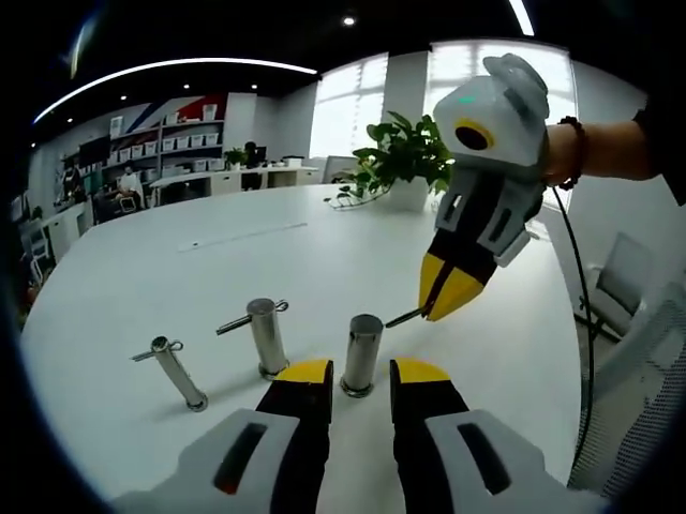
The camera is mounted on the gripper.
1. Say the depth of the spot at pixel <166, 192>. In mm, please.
2606mm
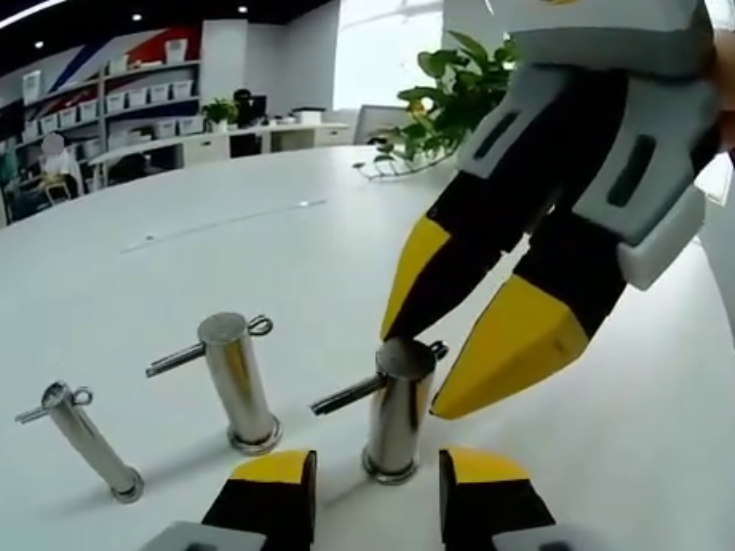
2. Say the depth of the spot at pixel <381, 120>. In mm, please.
1994mm
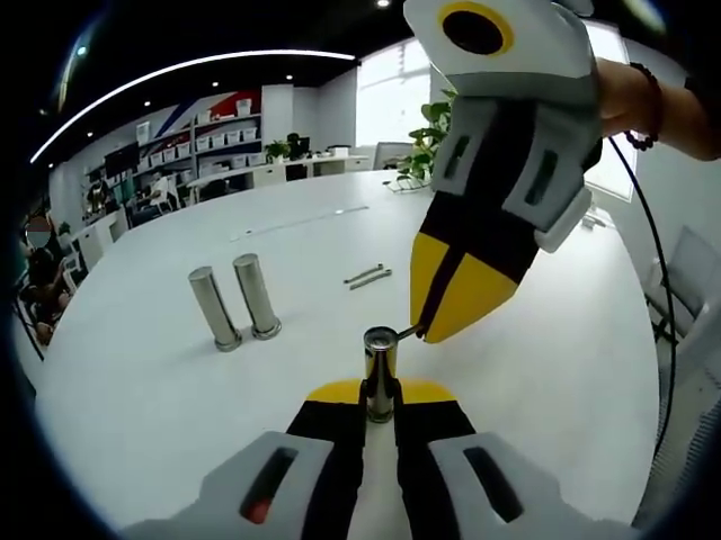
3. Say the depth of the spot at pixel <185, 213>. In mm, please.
603mm
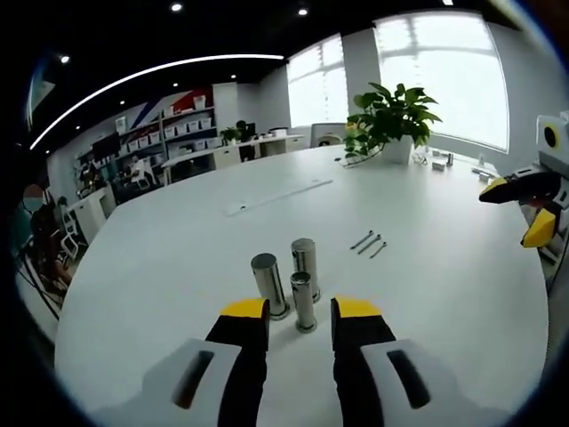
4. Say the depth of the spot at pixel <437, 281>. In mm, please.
163mm
